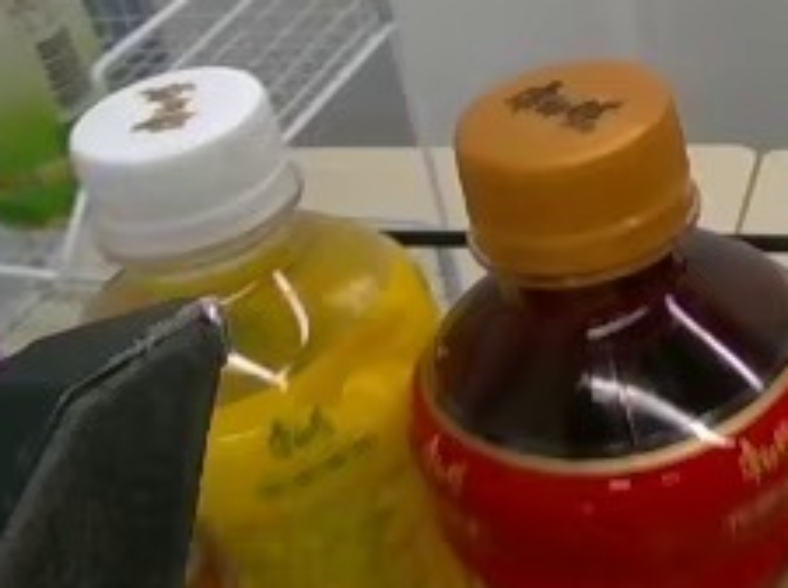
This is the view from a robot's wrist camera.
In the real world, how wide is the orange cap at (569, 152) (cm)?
Around 2.9cm
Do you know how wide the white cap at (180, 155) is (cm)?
Around 2.8cm
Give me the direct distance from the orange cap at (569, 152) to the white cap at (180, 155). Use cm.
Around 5.8cm
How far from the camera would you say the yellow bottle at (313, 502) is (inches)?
Around 8.0in
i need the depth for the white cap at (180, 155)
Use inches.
Around 7.6in
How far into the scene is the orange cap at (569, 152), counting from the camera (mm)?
Around 175mm
